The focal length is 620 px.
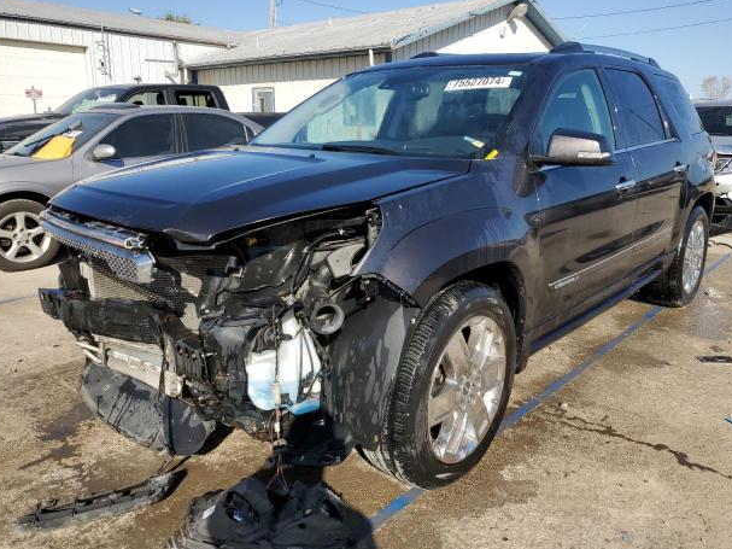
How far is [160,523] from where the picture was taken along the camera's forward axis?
254 cm

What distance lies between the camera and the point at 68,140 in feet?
22.4

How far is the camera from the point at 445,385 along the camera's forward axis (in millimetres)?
2708

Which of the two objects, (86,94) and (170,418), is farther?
(86,94)

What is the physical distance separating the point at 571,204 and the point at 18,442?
309 centimetres

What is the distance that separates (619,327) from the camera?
4980 mm

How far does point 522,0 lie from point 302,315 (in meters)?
18.0

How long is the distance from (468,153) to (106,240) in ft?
5.47

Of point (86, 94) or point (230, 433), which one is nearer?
point (230, 433)

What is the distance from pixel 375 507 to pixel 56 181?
542 centimetres

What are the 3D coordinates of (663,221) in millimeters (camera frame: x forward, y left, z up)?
(4460, -2149, 382)

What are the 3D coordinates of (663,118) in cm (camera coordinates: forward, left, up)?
(454, -219, 114)

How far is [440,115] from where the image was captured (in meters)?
3.36

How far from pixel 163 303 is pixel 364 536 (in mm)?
1241

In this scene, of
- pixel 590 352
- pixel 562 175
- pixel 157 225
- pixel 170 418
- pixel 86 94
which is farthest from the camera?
pixel 86 94

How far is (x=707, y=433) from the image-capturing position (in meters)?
3.31

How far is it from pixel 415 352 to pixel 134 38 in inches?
905

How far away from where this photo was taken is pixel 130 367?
2687 millimetres

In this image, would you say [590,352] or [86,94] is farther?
[86,94]

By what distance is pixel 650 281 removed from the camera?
4.81m

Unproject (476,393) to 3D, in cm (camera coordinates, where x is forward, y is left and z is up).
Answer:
(284, -51, -55)

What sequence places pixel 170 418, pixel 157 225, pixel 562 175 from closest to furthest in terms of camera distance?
pixel 157 225 < pixel 170 418 < pixel 562 175

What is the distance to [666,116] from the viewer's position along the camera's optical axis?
15.0 ft
